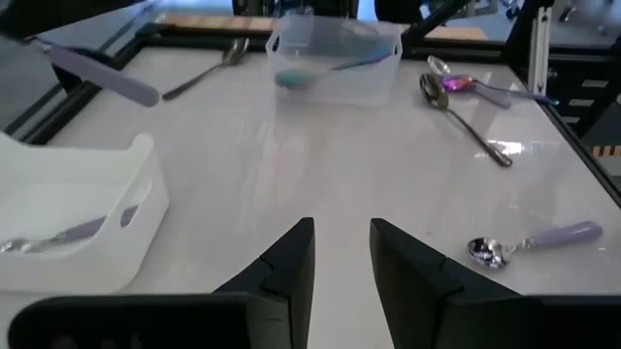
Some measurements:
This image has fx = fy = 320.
The lavender handle seen at [583, 232], left or right of the fingertips, and how much?
A: left: 10.9 inches
B: right: 10.9 inches
B

Please tell me if, in the camera image, the end effector must shift up or down to be aimed at the lavender handle seen at [583, 232].
A: up
B: down
B

How far forward must the end effector still travel before its fingertips come level with the lavender handle seen at [583, 232]?
A: 0.8 inches
B: 3.7 inches
C: 1.7 inches
D: 7.7 inches
D

